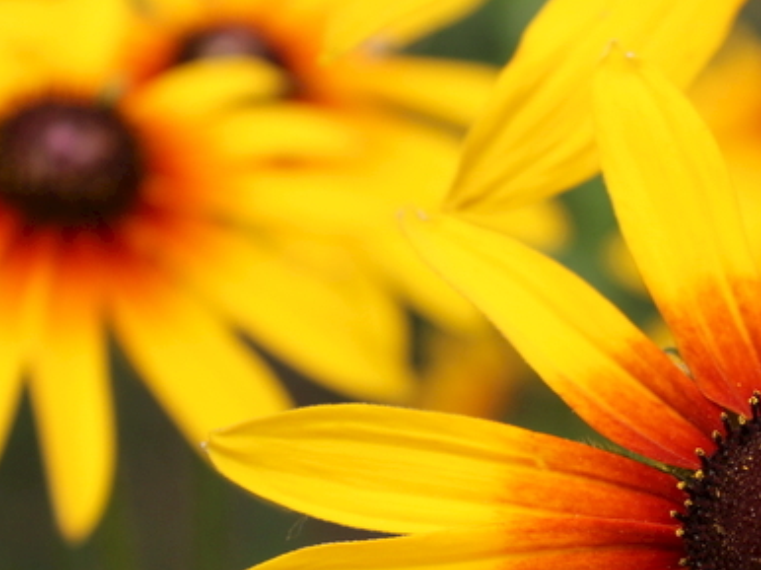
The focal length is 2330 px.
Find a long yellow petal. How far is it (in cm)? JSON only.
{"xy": [440, 450], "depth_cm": 14.9}
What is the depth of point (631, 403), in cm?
15.5
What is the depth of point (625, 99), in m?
0.152
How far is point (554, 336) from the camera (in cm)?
15.3
